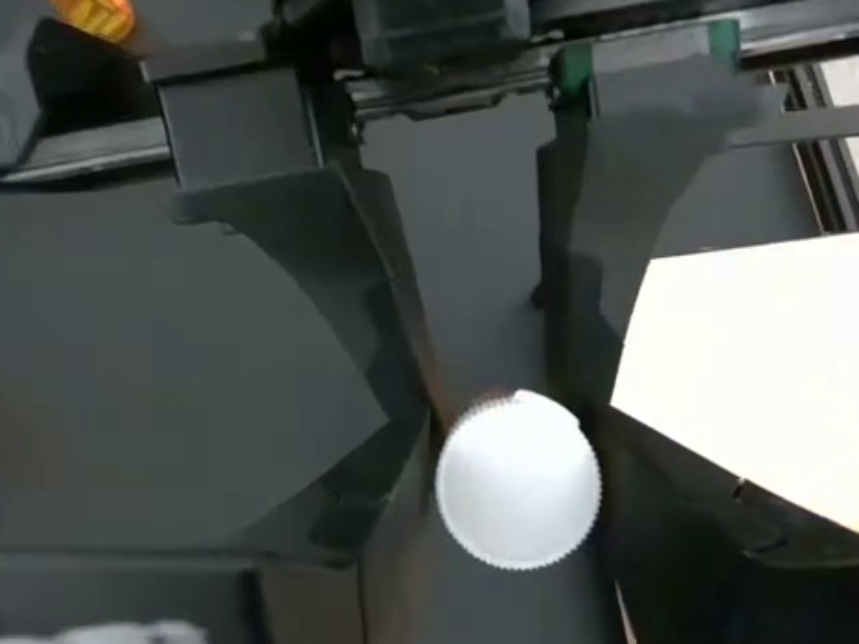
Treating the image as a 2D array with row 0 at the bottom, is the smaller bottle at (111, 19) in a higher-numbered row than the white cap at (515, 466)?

Yes

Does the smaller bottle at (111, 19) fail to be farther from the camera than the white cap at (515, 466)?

No

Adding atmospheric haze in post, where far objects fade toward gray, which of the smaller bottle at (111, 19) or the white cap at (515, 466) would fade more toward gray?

The smaller bottle

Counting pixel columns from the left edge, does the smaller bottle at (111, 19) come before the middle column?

Yes

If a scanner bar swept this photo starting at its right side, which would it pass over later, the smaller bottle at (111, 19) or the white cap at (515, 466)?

The smaller bottle

